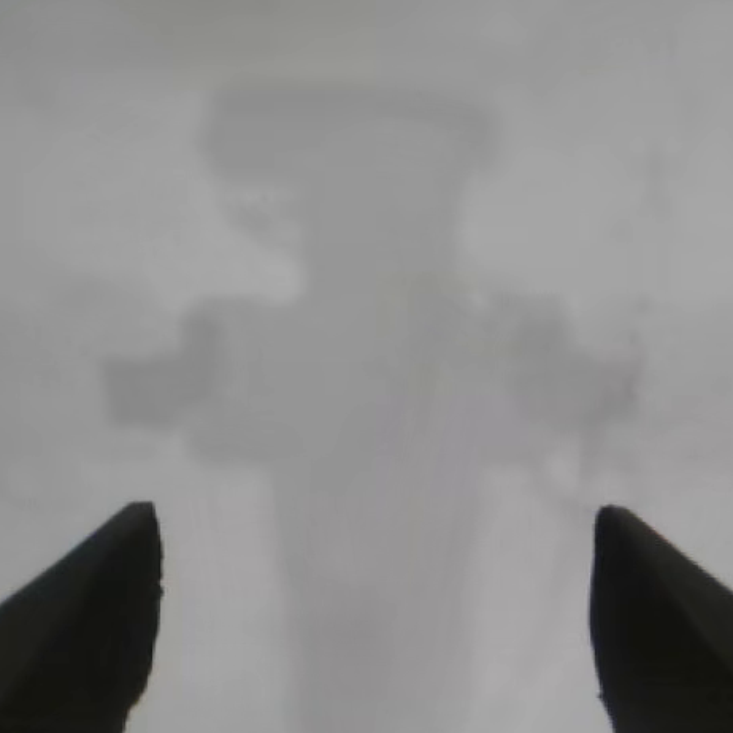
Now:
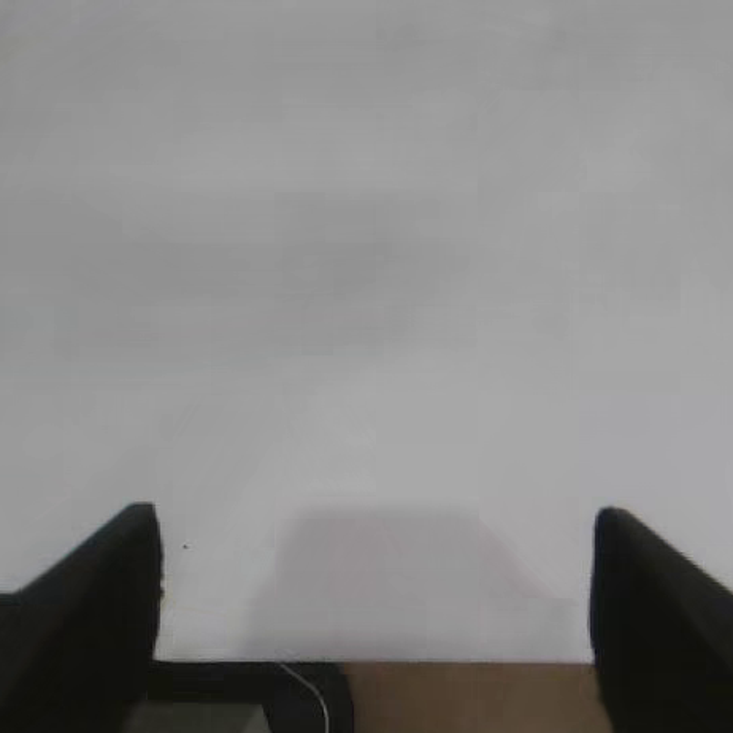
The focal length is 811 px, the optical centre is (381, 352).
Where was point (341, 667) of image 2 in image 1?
out of view
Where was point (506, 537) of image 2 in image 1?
out of view
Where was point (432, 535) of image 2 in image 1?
out of view
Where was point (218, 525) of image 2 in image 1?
out of view
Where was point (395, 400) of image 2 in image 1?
out of view
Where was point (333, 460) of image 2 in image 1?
out of view
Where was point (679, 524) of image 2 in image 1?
out of view
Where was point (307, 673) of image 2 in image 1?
out of view
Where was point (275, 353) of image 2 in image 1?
out of view
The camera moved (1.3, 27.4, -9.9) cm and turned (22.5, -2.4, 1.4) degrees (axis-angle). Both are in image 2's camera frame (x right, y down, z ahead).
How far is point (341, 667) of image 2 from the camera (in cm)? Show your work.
In image 1: out of view, so can't triangulate
Estimated depth ≈ 29.7 cm
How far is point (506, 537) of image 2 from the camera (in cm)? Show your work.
In image 1: out of view, so can't triangulate
Estimated depth ≈ 30.5 cm
